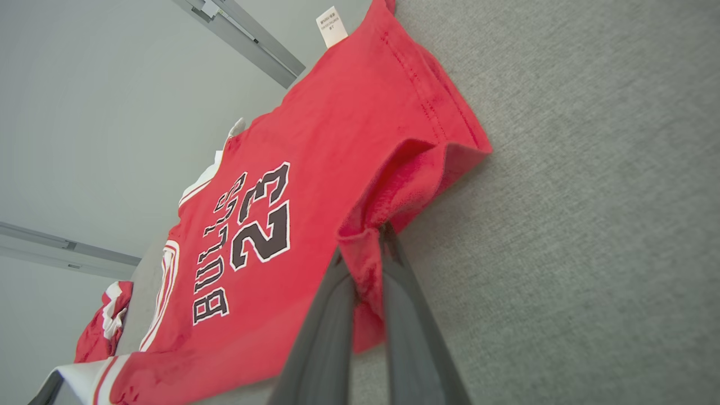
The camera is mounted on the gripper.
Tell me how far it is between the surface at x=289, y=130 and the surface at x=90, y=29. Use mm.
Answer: roughly 606mm
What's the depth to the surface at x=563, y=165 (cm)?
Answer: Maybe 11.2cm.
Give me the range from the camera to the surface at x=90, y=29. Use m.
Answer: Roughly 0.521m from the viewpoint.
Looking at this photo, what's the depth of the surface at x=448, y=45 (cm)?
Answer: 18.4cm or so.
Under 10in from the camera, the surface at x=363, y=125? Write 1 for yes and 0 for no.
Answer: 1
